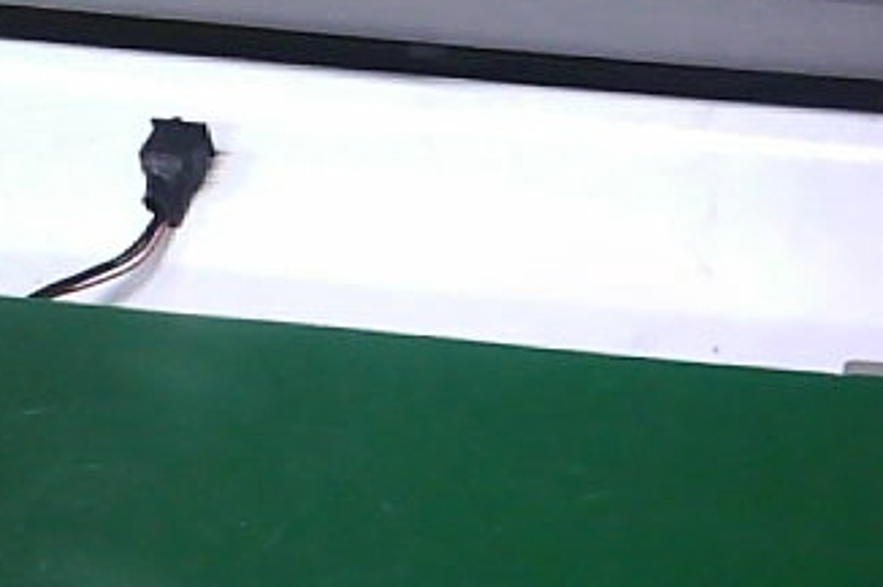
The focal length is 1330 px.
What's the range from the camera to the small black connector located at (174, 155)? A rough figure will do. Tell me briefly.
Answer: Looks like 47 cm.
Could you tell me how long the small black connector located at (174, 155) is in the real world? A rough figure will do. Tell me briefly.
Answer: 4 cm, roughly.
